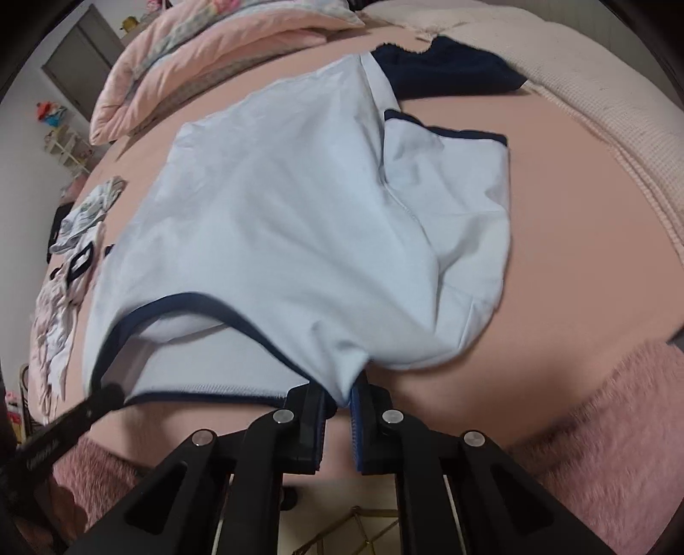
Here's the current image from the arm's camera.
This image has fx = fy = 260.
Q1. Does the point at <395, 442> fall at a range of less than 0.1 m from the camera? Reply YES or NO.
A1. YES

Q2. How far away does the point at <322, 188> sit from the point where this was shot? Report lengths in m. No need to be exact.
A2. About 0.16 m from the camera.

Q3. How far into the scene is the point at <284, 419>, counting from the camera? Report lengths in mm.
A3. That's 76 mm.

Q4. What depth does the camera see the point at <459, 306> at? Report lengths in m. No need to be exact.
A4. It's roughly 0.12 m from the lens.

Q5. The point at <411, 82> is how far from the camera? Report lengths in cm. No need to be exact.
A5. It's roughly 21 cm from the lens.

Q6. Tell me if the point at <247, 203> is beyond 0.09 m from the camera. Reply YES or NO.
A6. YES

